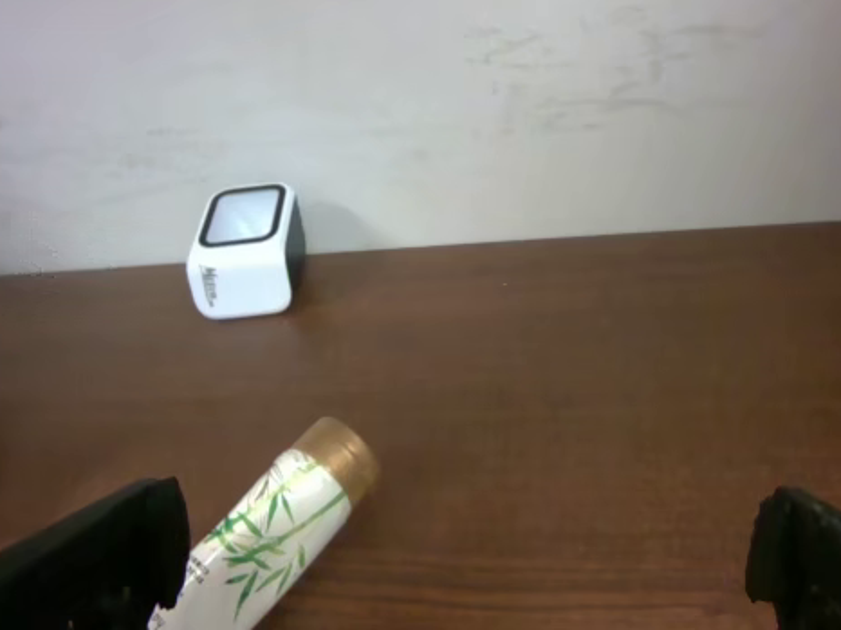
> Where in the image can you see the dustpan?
No dustpan visible
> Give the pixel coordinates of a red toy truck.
Red toy truck not found
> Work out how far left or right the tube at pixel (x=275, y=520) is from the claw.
Left: 8.6cm
